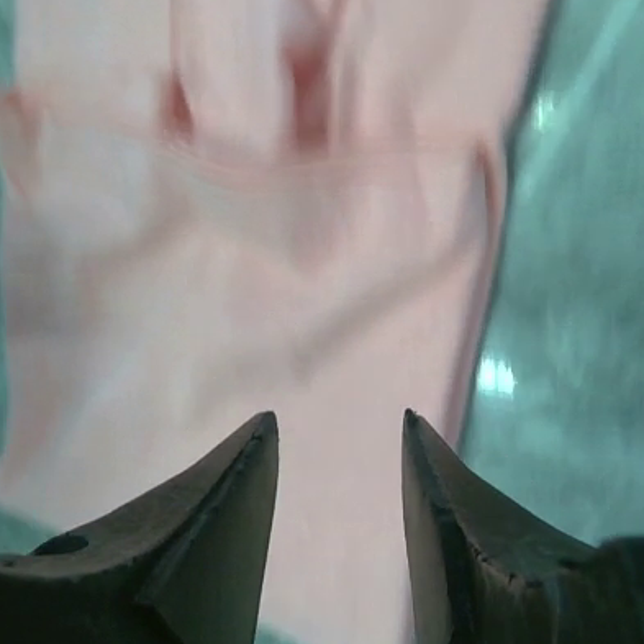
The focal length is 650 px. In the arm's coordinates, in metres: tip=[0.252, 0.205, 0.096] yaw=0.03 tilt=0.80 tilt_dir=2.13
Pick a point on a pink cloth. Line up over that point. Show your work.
Pink cloth: pixel (251, 156)
Where the gripper would land: (462, 355)
Offset right in the image ≈ -0.084 m
Offset up in the image ≈ 0.070 m
Image right, in the arm's axes = (cos(yaw), sin(yaw)) = (cos(0.03), sin(0.03)) = (1.000, 0.030)
Image up, in the arm's axes = (-sin(yaw), cos(yaw)) = (-0.030, 1.000)
Move = offset right × image right + offset up × image up = -0.084 × (1.000, 0.030) + 0.070 × (-0.030, 1.000) = (-0.086, 0.067) m
Goal = tip + move = (0.252, 0.205) + (-0.086, 0.067) = (0.166, 0.272) m
Distance to move = √((-0.086)² + 0.067²) = 0.109 m
Lined up before moving (within 0.02 m)? 0.109 ≥ 0.02, so no
